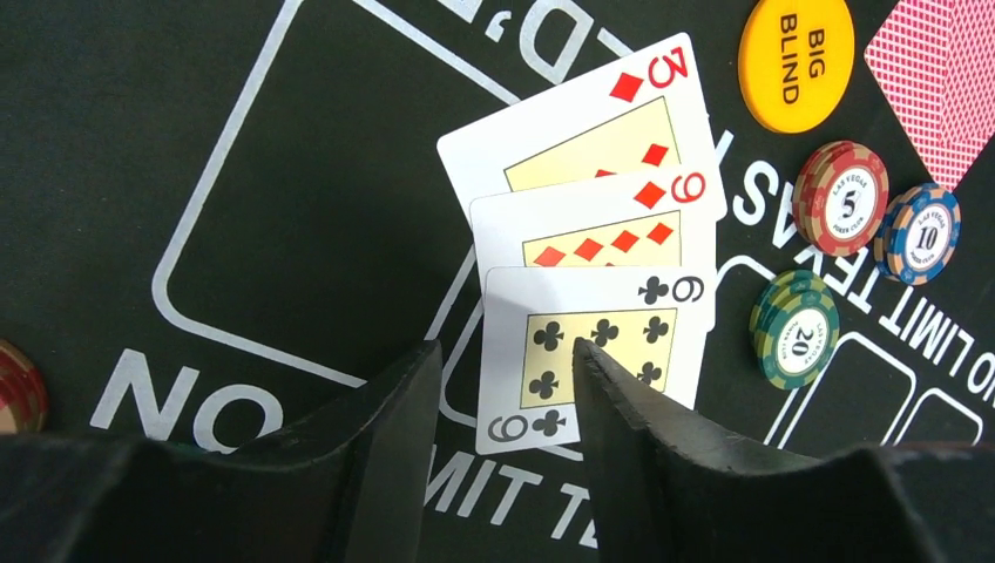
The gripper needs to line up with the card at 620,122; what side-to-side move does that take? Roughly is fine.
4 cm right, more or less.
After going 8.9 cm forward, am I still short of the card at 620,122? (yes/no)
no
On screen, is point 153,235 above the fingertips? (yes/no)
Yes.
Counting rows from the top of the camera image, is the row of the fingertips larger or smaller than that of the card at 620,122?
The row number is larger for the fingertips.
